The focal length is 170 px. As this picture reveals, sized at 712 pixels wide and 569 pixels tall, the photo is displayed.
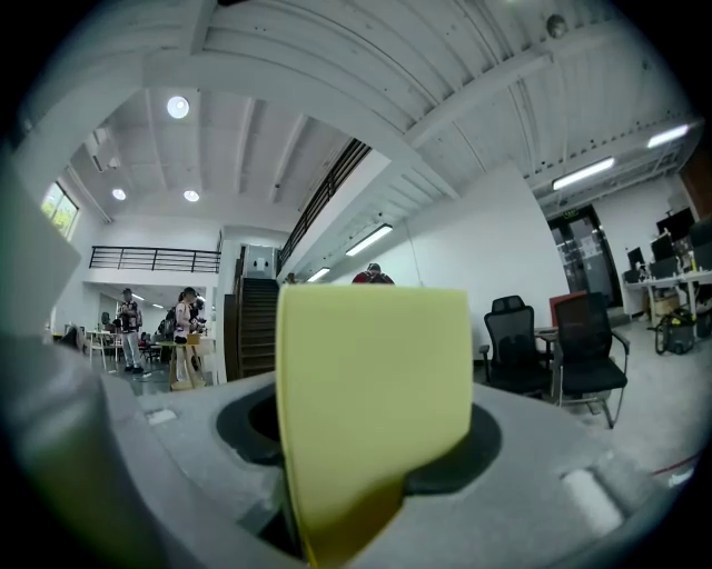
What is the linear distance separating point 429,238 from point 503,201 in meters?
1.218

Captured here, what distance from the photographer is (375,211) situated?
107.34 inches

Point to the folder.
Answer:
[373, 401]

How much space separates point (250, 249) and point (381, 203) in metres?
7.246

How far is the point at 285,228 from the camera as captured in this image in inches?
271.29

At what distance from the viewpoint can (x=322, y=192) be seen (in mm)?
3262

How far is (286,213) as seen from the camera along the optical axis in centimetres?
694.7

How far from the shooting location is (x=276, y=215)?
668.5 centimetres

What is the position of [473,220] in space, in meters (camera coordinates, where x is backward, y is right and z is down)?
(-2.006, 1.622, -0.929)

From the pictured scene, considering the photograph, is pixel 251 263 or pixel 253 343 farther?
pixel 251 263

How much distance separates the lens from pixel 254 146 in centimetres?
397.1

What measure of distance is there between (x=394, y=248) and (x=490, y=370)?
2531 millimetres

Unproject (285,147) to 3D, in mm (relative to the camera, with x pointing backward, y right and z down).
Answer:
(-4299, -2374, -4553)

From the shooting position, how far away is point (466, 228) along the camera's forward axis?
2089mm

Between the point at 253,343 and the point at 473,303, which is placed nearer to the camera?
the point at 473,303

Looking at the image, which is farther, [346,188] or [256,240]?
[256,240]

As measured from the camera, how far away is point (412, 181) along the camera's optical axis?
2101 mm

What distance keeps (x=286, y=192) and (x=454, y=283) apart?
282.44 inches
